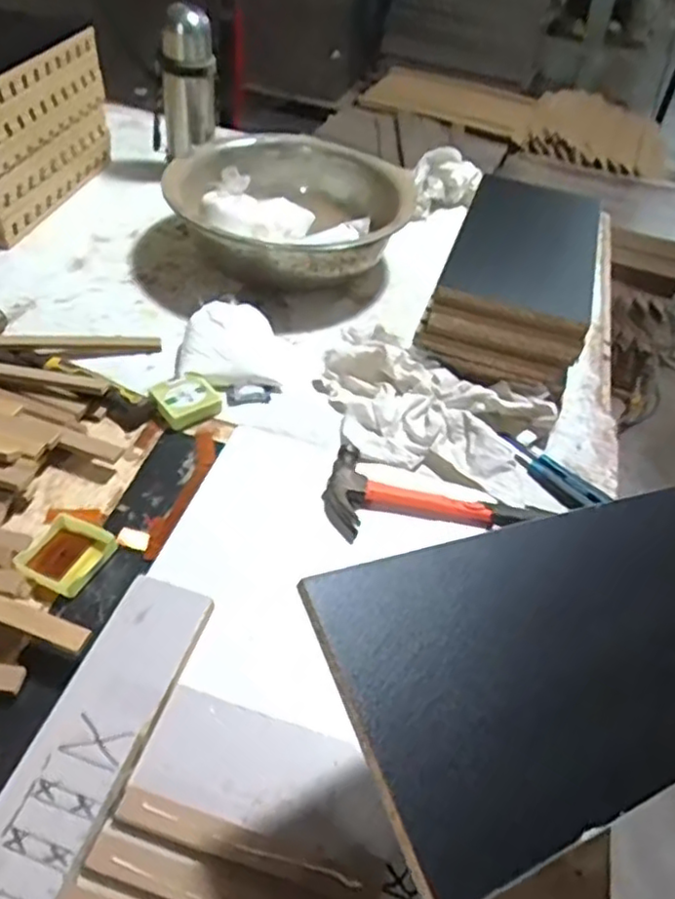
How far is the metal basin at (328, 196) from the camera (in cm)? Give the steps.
Edge pixels: (163, 198), (416, 198)
Physical span ≈ 38.8 cm
Apparent span = 416 − 163 = 253 px
Focal length ≈ 670 px
Depth = focal length × physical span / apparent span = 670 × 38.8 / 253 = 102.8 cm
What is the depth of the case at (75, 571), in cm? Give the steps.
Edge pixels: (93, 524), (38, 586)
Physical span ≈ 7.8 cm
Apparent span = √((93 − 38)² + (586 − 524)²) = 83 px
Depth = focal length × physical span / apparent span = 670 × 7.8 / 83 = 63.0 cm
